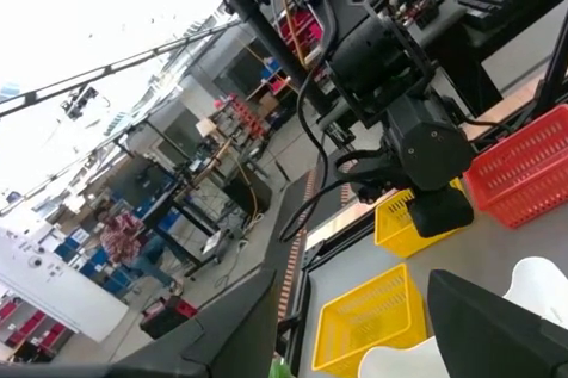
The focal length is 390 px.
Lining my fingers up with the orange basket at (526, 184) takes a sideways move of 9.2in to the right.
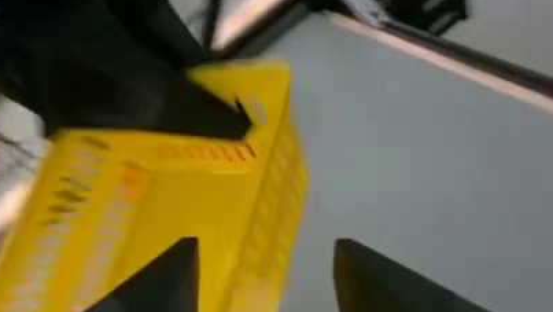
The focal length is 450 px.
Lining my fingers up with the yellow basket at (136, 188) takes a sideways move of 2.0in to the left.
